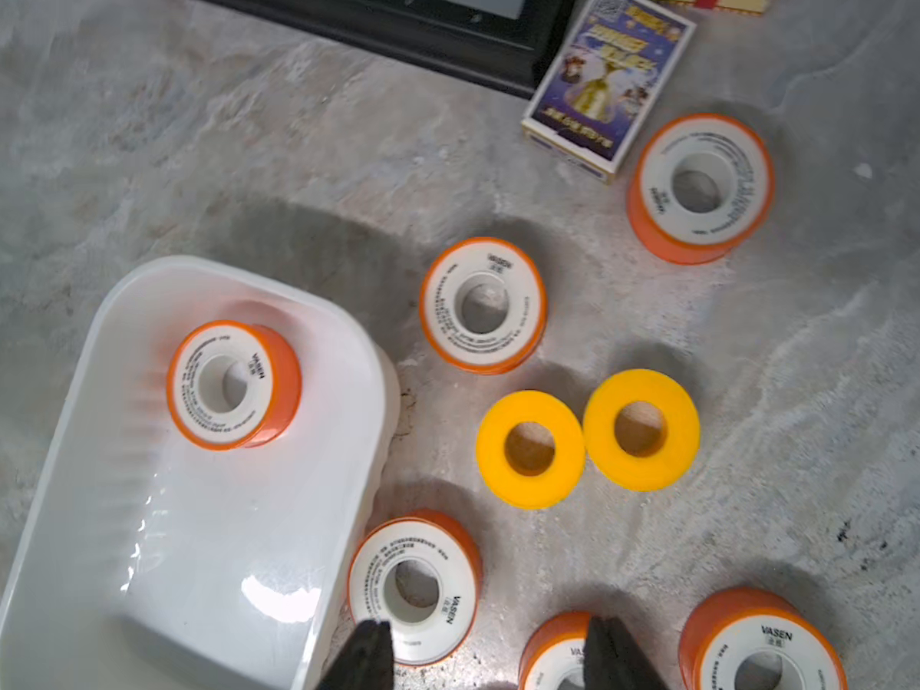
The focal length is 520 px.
If the hand sits mid-frame, which side of it, left or right, has more room to spare because of the yellow roll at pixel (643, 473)?
Answer: Left
For the shallow white plastic tray at pixel (183, 556) to come early in a sideways sweep across the picture, which side should the sweep start on, right or left?
Answer: Left
Taking the gripper as zero, is the yellow roll's sideways error toward the camera's left or right?
Answer: Right
